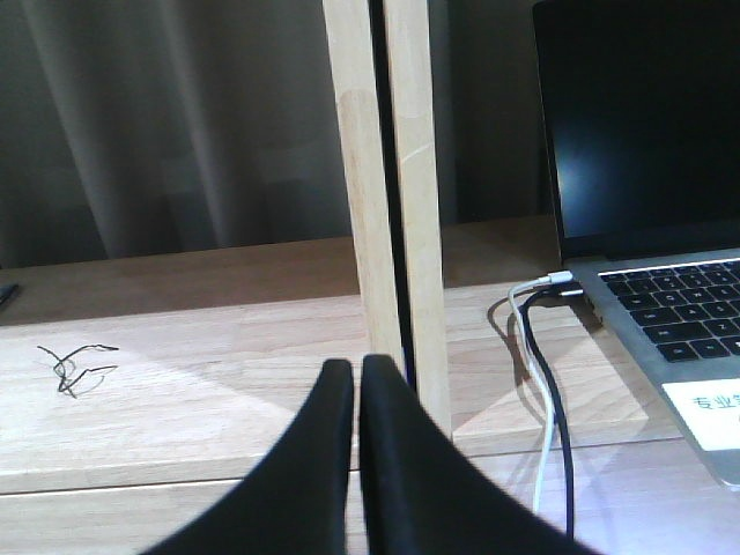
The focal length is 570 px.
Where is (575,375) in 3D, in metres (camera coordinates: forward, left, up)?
(0.374, -0.142, -0.079)

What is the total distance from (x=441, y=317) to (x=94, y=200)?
50.9cm

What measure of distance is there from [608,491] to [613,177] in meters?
0.25

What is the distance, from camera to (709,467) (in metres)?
0.29

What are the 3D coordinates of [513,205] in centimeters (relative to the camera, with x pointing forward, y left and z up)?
(66.5, -18.2, 5.6)

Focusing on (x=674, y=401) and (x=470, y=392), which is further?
(x=470, y=392)

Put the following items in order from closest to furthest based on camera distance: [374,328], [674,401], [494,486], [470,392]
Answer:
1. [494,486]
2. [374,328]
3. [674,401]
4. [470,392]

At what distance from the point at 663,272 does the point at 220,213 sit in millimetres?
474

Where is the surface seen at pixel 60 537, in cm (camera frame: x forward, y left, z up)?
(37.2, 19.0, -18.3)

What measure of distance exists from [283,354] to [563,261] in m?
0.24

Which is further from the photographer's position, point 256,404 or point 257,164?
point 257,164

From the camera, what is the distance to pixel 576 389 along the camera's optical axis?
36.2 centimetres

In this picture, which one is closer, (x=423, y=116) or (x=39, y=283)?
(x=423, y=116)

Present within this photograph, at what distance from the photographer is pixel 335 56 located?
0.798ft

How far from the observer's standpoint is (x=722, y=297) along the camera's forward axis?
1.337 ft

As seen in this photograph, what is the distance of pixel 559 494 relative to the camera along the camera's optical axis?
0.36 meters

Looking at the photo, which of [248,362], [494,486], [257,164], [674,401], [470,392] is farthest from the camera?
[257,164]

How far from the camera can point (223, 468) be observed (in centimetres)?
34.4

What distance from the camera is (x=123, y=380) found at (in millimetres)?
420

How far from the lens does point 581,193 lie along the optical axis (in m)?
0.48

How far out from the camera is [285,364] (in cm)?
41.5

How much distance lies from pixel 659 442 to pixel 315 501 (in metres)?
0.34

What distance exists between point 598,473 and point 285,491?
339 mm
